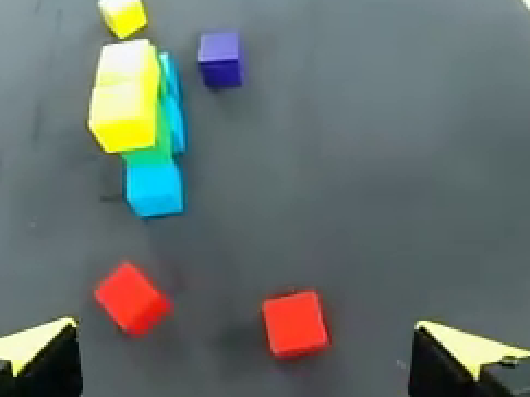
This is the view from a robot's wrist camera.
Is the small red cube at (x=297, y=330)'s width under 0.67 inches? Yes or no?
No.
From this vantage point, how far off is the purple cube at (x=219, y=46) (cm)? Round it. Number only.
34
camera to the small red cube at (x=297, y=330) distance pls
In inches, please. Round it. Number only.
9
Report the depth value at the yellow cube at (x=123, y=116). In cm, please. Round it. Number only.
25
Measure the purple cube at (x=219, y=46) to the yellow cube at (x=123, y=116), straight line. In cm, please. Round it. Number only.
13
